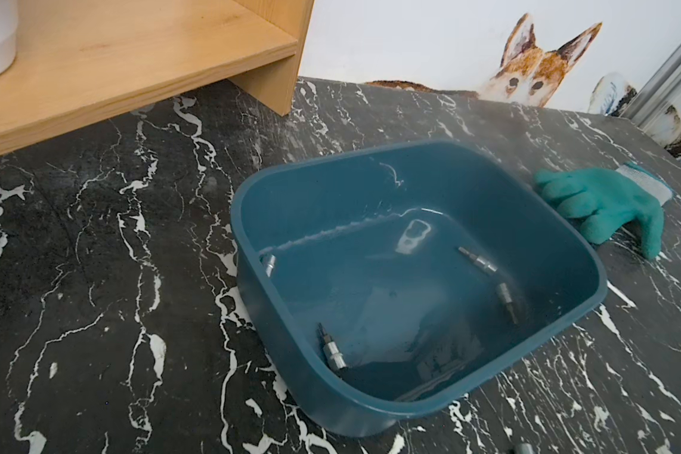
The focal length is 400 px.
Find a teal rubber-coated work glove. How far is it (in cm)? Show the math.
Location: (606, 197)
Edge pixels: (537, 185), (663, 217)
Span in the image = √((663 - 537)² + (217 - 185)²) = 130 px
True span ≈ 13.5 cm
Depth = focal length × true span / span in the image = 400 × 13.5 / 130 = 41.5 cm
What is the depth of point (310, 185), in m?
0.282
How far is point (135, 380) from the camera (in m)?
0.222
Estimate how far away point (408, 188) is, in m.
0.344
